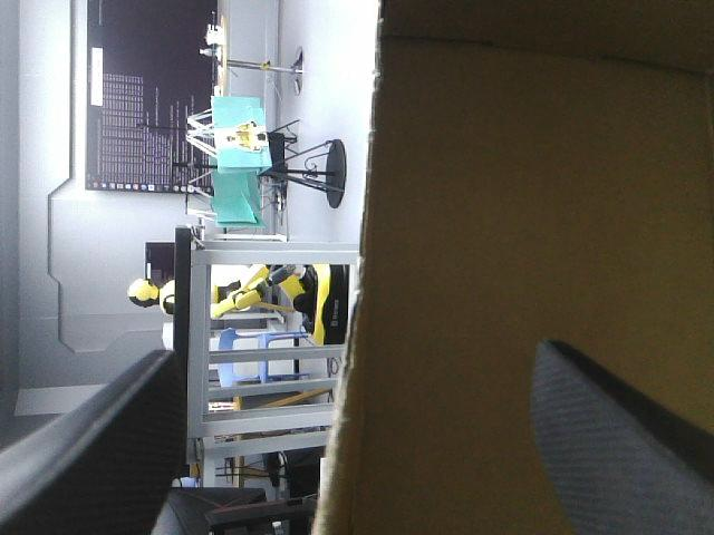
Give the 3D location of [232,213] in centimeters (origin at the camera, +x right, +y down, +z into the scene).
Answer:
(-73.9, -16.4, 339.9)

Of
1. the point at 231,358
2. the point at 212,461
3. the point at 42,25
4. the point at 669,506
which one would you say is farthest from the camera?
the point at 42,25

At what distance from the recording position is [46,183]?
183.81 inches

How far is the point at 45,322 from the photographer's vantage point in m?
4.810

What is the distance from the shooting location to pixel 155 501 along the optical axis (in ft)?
0.345

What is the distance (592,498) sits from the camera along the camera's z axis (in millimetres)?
94

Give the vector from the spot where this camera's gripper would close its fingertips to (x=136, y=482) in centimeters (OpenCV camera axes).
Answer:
(-3.9, 1.1, -2.3)

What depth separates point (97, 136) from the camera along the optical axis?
460.5 centimetres

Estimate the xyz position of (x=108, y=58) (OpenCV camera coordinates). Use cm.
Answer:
(-197.7, -147.5, 451.8)

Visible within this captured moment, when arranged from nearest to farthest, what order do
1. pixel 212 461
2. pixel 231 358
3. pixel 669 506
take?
pixel 669 506, pixel 212 461, pixel 231 358

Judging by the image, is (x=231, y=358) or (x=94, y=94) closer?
(x=231, y=358)

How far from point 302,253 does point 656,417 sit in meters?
1.793

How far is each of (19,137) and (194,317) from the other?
3.796 m

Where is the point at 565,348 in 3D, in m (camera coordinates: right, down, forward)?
(0.043, 0.022, 0.112)

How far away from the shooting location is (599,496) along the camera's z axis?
3.60 inches

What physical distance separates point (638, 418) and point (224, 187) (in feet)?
11.151

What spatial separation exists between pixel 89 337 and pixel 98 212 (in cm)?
111.0

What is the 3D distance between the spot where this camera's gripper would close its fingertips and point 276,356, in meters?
2.765

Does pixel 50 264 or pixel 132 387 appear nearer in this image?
pixel 132 387

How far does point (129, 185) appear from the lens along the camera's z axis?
4708 mm

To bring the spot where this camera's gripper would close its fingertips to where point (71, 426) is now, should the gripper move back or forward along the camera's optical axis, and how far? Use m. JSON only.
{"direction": "back", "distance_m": 0.035}

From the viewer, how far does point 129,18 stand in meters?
4.496

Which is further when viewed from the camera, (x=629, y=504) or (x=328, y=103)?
(x=328, y=103)

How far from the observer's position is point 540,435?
0.114 metres

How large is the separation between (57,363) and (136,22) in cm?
298.0

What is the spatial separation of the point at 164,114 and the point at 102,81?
0.529 metres

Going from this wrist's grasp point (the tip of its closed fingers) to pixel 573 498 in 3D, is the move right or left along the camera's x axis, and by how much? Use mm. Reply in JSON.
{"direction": "right", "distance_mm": 38}
